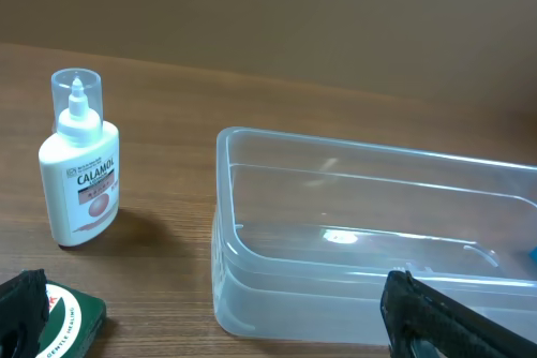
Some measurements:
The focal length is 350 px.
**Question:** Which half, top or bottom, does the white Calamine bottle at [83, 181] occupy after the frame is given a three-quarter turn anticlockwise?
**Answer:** Top.

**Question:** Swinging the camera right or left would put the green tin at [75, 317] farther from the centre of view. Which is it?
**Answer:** Right.

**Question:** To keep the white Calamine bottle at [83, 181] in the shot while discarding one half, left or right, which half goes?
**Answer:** Right.

